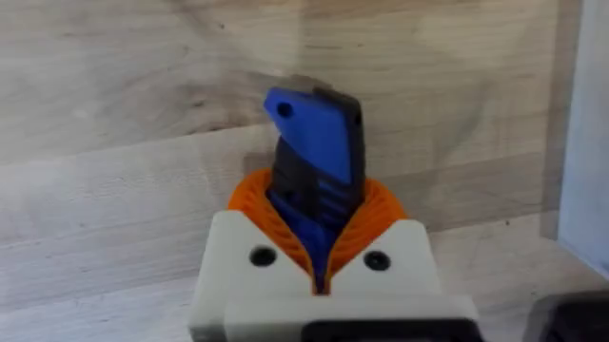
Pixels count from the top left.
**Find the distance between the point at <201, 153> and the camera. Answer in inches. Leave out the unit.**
7.9

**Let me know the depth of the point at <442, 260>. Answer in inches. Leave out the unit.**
9.8

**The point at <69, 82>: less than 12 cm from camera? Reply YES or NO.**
NO

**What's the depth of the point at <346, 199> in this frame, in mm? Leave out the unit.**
174

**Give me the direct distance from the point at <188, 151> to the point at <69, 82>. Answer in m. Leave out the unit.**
0.068

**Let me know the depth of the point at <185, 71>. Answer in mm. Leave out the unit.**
183

